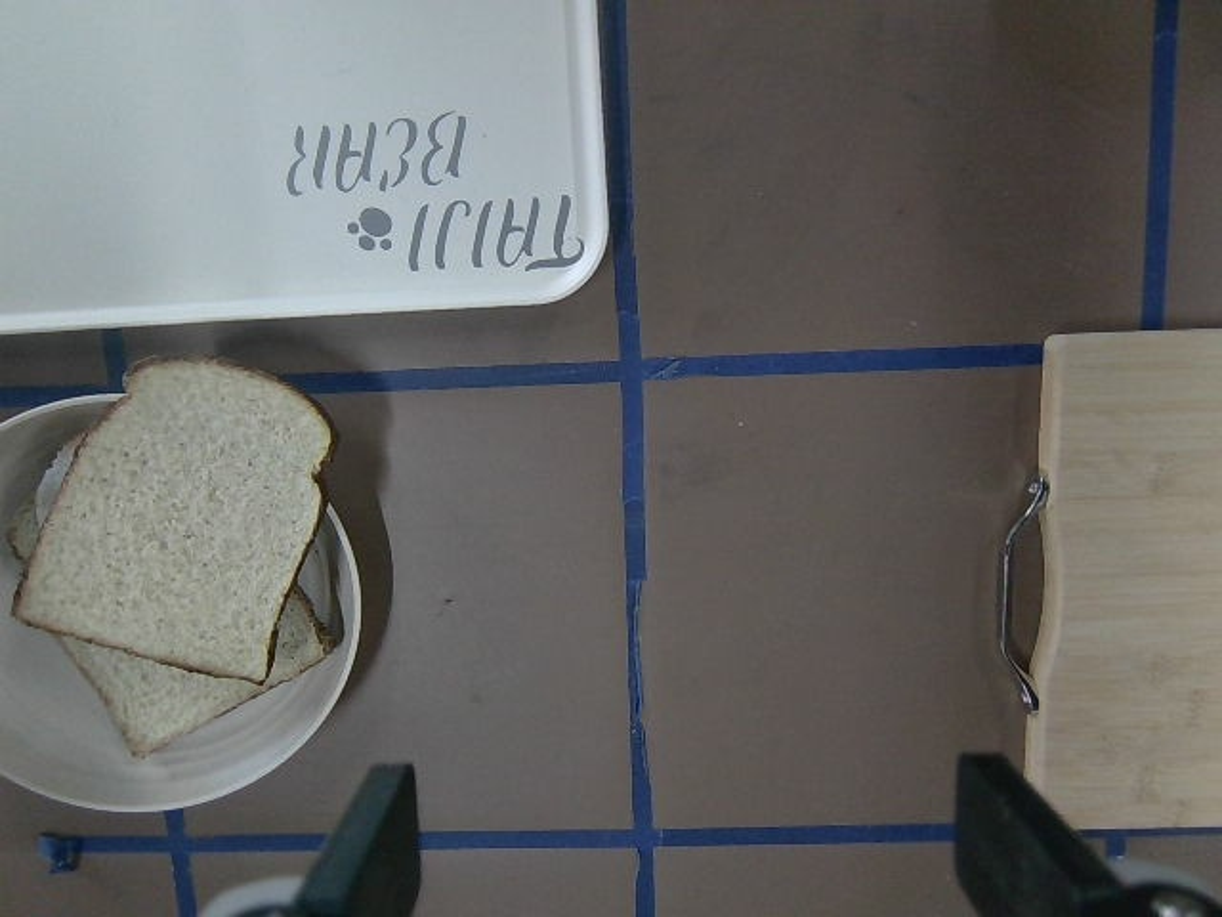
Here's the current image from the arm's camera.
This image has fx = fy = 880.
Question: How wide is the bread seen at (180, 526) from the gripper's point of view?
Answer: roughly 104 millimetres

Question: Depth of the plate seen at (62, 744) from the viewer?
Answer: roughly 446 millimetres

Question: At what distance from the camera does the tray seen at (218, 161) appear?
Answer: roughly 401 millimetres

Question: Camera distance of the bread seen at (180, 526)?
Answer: roughly 388 millimetres

